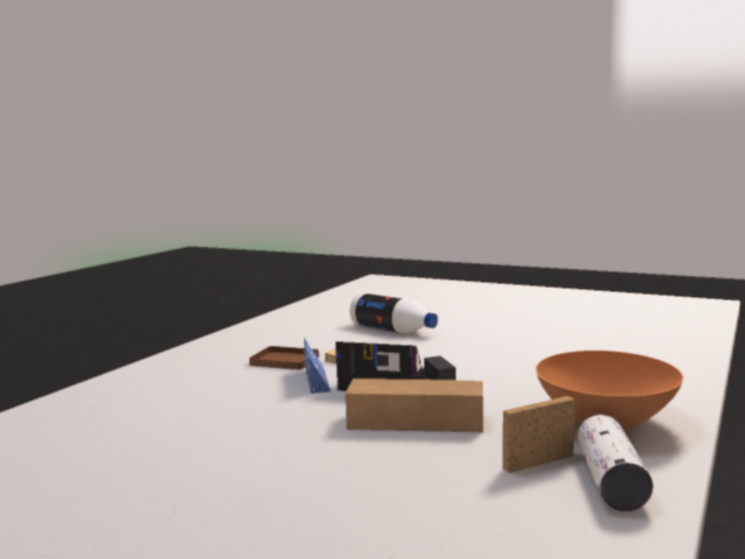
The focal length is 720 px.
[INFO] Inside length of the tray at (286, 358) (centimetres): 10
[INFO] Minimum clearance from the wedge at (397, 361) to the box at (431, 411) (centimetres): 7
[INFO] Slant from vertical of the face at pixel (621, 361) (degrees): 24
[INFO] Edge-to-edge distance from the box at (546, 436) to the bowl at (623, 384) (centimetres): 2
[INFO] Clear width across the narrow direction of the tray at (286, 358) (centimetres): 8
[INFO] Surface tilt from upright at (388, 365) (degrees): 0
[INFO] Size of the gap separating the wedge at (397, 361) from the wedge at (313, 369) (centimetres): 1
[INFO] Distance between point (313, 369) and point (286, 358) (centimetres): 19
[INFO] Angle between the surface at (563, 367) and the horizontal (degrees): 60
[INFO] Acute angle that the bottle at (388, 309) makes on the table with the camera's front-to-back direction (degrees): 50
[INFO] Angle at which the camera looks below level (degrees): 11
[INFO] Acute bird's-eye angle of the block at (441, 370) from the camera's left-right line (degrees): 74
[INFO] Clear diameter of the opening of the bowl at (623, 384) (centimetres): 18
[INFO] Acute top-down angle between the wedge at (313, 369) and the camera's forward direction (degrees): 9
